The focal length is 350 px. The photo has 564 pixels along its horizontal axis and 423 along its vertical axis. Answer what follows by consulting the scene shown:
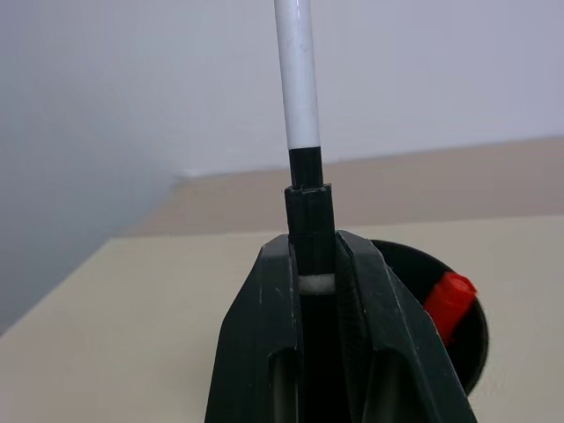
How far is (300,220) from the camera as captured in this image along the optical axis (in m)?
0.092

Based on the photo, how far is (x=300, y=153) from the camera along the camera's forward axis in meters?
0.089

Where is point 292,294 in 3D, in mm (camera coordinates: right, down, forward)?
(2, 16, 67)

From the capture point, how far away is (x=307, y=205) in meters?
0.091

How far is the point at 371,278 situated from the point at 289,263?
0.060 ft

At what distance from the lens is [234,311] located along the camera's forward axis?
0.222 feet

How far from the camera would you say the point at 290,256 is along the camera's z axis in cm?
8.4

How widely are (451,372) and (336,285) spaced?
3.8cm

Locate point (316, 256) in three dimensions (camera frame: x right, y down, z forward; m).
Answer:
(0.009, 0.011, 0.092)

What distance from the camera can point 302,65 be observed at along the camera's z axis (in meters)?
0.085

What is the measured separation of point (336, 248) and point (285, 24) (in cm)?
5.8

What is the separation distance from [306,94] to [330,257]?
0.042 metres

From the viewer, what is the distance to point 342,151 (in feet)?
1.778

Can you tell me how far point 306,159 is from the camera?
0.089 m

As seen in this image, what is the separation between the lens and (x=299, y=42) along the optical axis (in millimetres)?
84

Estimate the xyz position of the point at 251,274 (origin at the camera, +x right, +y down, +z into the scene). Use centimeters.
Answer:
(-0.7, 1.4, 7.7)
